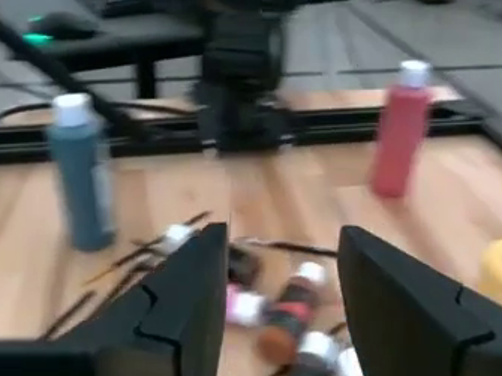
<question>What gripper opening do I need for the grey bottle seen at 77,143?
A: 2.7cm
B: 4.4cm
C: 1.0cm
D: 1.7cm</question>
<answer>B: 4.4cm</answer>
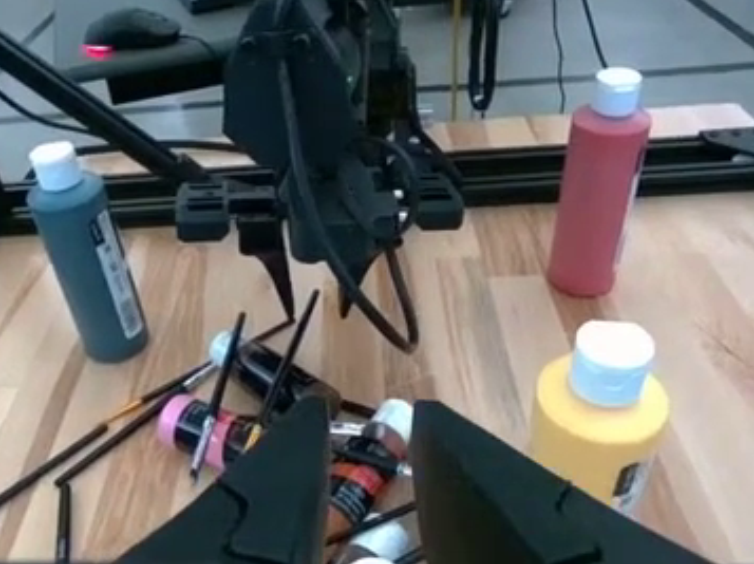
<question>What gripper opening do I need for the pink-red bottle seen at 609,127?
A: 2.9cm
B: 4.8cm
C: 1.8cm
D: 1.1cm</question>
<answer>B: 4.8cm</answer>
